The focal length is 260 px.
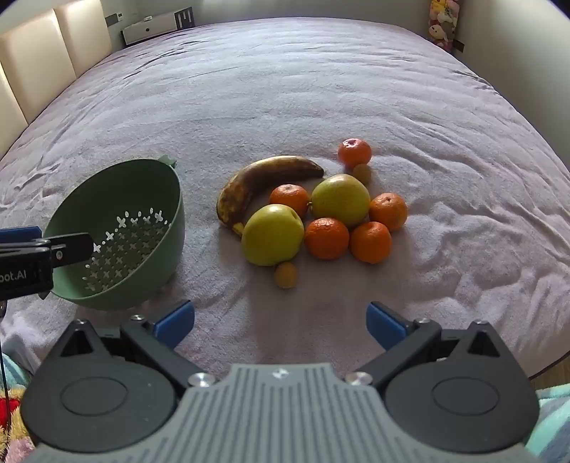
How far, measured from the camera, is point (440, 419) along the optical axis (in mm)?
40

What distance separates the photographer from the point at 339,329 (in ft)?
0.797

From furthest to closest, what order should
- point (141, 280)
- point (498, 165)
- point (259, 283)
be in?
1. point (498, 165)
2. point (259, 283)
3. point (141, 280)

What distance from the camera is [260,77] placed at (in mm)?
573

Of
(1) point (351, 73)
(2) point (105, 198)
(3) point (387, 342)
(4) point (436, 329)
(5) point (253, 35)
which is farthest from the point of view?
(5) point (253, 35)

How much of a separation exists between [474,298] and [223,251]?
30.0 centimetres

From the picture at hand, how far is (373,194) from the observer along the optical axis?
33.1 centimetres

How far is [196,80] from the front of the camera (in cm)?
60.5

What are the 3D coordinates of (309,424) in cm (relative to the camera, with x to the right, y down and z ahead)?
(0.6, 3.7, 4.4)

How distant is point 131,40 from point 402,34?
1861mm

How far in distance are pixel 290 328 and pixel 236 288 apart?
0.230 feet

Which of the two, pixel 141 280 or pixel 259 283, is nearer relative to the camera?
pixel 141 280

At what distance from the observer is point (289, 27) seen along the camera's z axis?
934 millimetres

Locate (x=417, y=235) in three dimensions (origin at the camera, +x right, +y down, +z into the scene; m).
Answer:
(0.165, -0.005, 0.293)

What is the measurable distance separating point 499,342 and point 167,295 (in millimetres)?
288

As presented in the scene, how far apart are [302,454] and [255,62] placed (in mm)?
821

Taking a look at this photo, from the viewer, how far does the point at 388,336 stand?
104 mm

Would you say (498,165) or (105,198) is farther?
(498,165)

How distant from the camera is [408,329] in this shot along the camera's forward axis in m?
0.089

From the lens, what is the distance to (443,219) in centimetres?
30.6

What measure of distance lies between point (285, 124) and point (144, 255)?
0.309 m

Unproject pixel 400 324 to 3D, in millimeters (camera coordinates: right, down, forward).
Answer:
(48, 34, 95)

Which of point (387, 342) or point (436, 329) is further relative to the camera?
point (387, 342)
